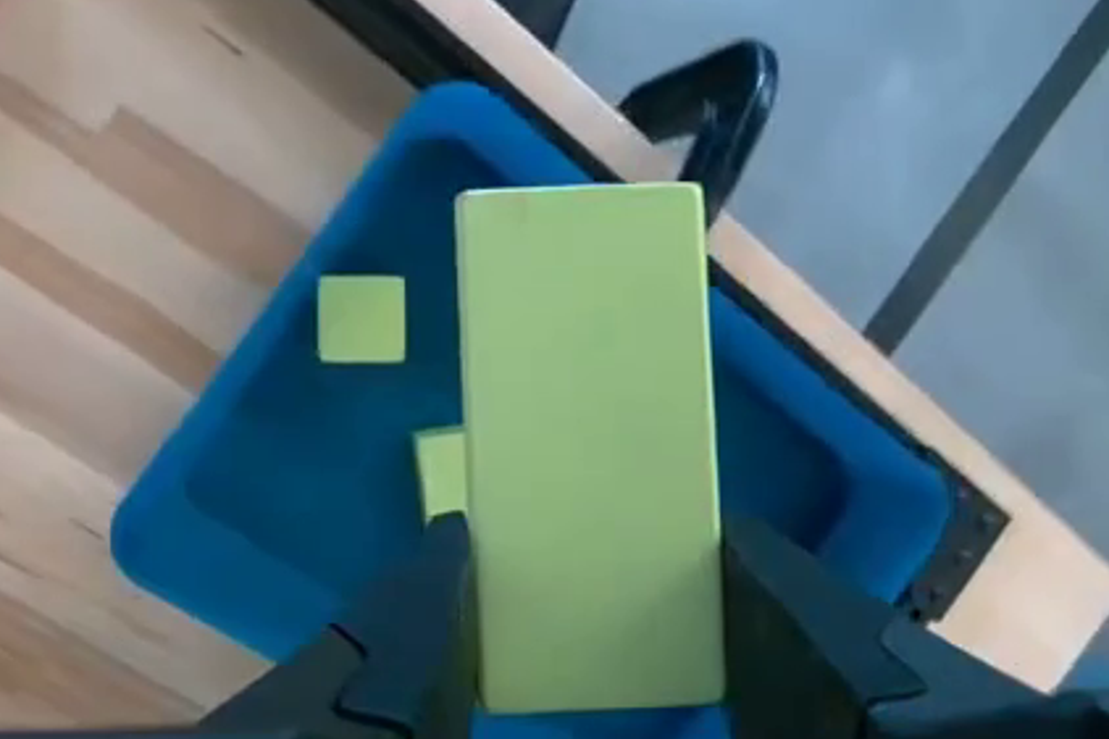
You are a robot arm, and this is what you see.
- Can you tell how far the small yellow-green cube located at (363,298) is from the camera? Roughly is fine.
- 29 cm
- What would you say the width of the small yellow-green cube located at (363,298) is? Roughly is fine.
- 3 cm
